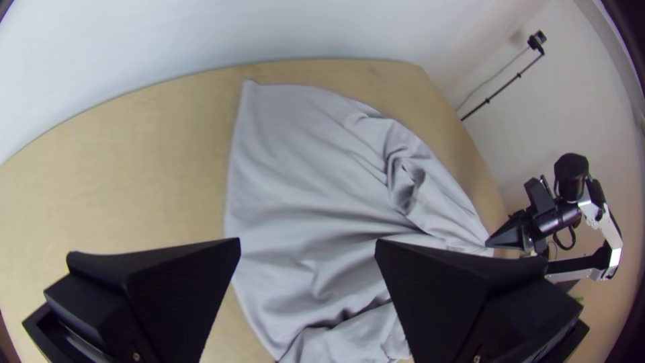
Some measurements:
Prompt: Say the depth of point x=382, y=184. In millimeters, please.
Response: It's about 367 millimeters away.

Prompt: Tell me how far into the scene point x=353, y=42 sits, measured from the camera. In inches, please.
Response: Roughly 18.8 inches.

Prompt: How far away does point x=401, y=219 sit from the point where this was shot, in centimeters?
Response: Approximately 35.6 centimeters.

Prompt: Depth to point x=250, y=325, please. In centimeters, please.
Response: 21.6 centimeters, roughly.

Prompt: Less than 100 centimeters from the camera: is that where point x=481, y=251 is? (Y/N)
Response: Y

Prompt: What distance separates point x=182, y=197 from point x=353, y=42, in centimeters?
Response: They're about 50.0 centimeters apart.

